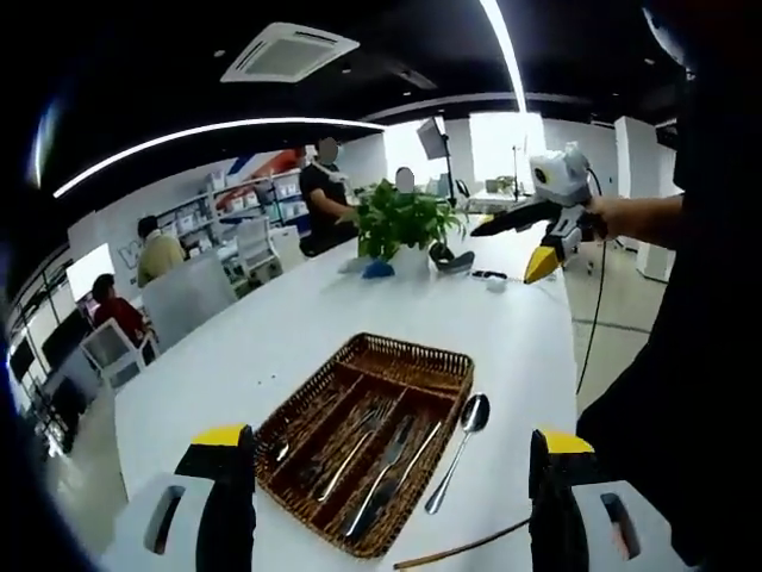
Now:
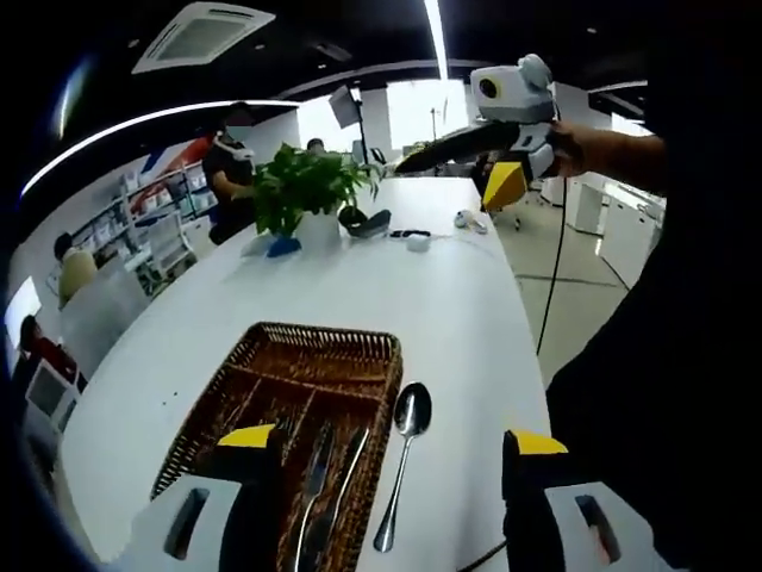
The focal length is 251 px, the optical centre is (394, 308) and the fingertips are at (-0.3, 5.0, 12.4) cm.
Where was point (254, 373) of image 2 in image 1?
[358, 370]
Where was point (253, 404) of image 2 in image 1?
[352, 393]
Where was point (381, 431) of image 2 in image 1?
[450, 425]
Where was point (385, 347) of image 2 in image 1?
[462, 365]
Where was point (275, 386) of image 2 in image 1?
[373, 382]
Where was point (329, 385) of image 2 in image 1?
[417, 386]
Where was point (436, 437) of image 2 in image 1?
[489, 435]
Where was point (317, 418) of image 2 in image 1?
[402, 409]
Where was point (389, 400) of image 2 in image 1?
[461, 403]
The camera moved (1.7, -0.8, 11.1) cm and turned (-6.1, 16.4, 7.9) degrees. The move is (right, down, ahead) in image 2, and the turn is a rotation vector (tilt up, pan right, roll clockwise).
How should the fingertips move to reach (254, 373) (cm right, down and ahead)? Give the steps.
In image 1: (358, 370)
Lens distortion: too large to triangulate
Depth ≈ 28.8 cm
Right of the camera ≈ -18.7 cm
Down from the camera ≈ 8.7 cm
From the fingertips = (right, down, depth) - fingertips = (-18.7, 8.7, 28.8) - (-0.3, 5.0, 12.4) = (-18.4, 3.7, 16.4) cm
Would the fingertips close on that exact spot? no
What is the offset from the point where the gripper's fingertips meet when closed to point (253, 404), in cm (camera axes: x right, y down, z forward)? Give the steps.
In image 1: (352, 393)
Lens distortion: too large to triangulate
Depth ≈ 26.4 cm
Right of the camera ≈ -17.9 cm
Down from the camera ≈ 12.1 cm
From the fingertips = (right, down, depth) - fingertips = (-17.9, 12.1, 26.4) - (-0.3, 5.0, 12.4) = (-17.6, 7.1, 14.0) cm
Would the fingertips close on that exact spot? no
